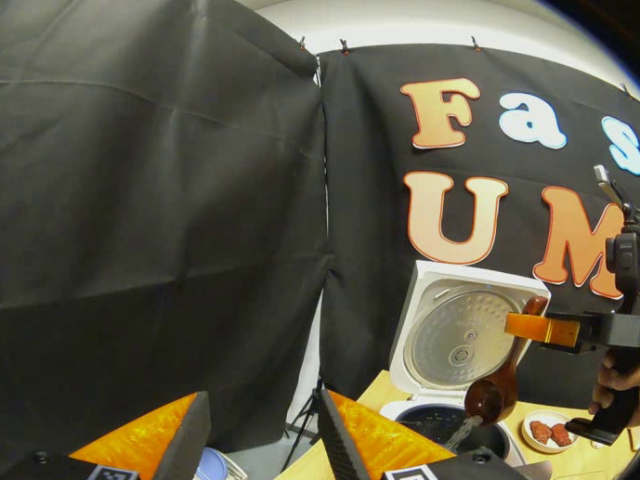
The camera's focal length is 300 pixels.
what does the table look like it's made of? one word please wood
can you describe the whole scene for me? a hand-held gripper is holding a brown ladle over an open white rice cooker on a light wooden table, with a plate of reddish-brown food beside it. black fabric hangs behind, decorated with big orange and blue cutout letters. another gripper's orange and black fingers show at the bottom of the view.
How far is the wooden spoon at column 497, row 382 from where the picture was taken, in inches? It's roughly 9.9 inches from the lens.
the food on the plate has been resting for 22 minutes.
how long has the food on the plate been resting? it's been resting for 22 minutes.
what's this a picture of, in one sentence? it shows a ladle held by a gripper above an open rice cooker, in front of a black curtain with large letters on it.
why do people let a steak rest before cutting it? resting helps the meat hold on to its juices when it's cut.
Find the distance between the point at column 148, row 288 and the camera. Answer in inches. Its depth is about 17.7 inches.
